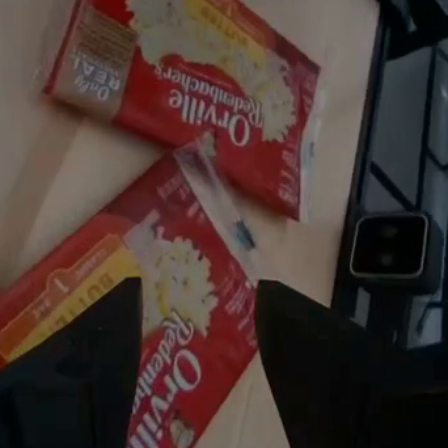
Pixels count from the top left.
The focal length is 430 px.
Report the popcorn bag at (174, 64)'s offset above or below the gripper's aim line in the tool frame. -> 2.3 in up
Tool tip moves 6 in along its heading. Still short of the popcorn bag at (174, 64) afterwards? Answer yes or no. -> no
